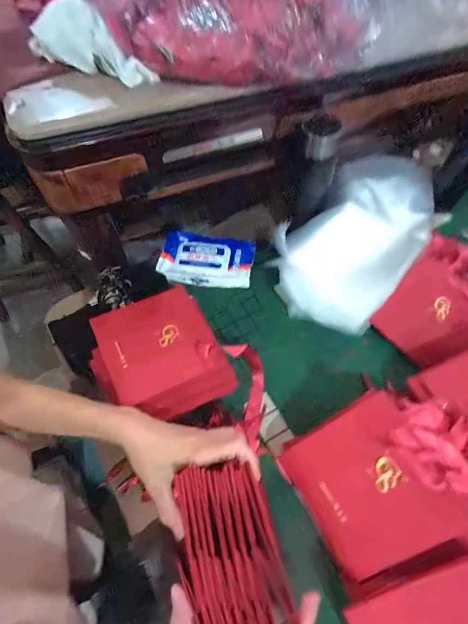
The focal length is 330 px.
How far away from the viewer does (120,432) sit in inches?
13.56

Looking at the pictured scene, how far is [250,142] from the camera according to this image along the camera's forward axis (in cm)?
47.6

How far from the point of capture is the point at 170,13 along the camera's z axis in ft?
1.154

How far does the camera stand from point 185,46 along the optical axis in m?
0.366

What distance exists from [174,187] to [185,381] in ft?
0.939

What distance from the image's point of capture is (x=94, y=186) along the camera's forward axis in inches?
17.11

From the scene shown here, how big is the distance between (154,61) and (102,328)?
33.5 cm

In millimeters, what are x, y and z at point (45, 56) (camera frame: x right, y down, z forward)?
(-236, -319, 409)

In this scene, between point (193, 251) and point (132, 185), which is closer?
point (132, 185)

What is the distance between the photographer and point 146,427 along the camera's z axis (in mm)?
354

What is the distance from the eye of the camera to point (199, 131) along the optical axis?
0.427 m

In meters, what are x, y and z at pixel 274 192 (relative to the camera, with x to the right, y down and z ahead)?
(0.067, -0.203, 0.573)

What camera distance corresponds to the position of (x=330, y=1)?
1.283 feet

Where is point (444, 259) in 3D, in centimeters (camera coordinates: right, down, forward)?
(33.0, -8.2, 54.0)

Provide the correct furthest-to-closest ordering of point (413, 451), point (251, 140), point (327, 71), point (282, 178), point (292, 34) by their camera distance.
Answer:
1. point (282, 178)
2. point (251, 140)
3. point (327, 71)
4. point (292, 34)
5. point (413, 451)

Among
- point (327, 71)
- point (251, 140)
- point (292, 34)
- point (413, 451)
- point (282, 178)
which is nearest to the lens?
point (413, 451)

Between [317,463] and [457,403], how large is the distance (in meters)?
0.197

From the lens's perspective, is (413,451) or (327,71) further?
(327,71)

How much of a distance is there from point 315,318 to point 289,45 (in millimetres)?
351

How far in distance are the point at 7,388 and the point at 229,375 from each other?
25.2 cm

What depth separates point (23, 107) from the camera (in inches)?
14.67

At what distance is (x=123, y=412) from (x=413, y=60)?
1.941ft

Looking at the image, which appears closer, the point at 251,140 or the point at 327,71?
the point at 327,71
